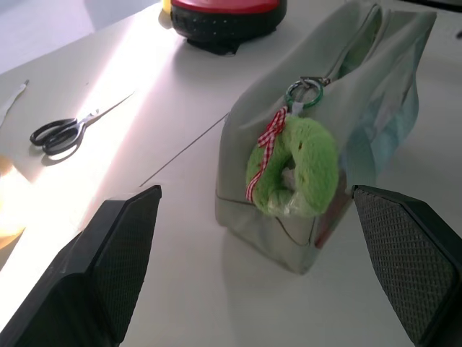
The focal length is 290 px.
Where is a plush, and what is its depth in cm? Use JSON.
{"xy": [305, 144], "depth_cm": 13.1}
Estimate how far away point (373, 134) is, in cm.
19.8
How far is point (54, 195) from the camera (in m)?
0.318
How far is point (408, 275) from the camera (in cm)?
7.1
